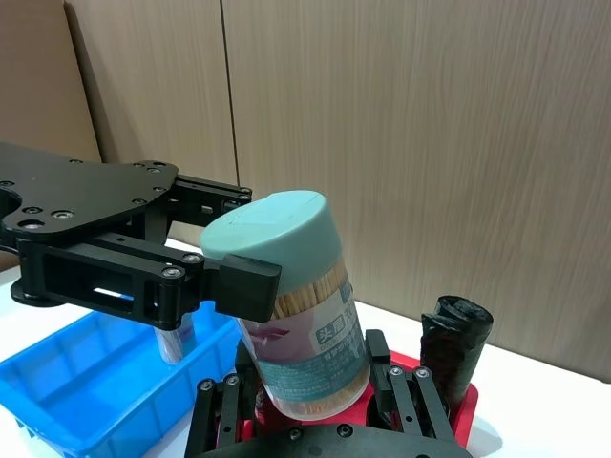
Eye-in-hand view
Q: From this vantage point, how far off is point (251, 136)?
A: Roughly 621 millimetres
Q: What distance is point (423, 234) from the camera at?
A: Roughly 516 millimetres
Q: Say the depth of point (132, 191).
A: Roughly 145 millimetres
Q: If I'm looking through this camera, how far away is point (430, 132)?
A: Roughly 463 millimetres
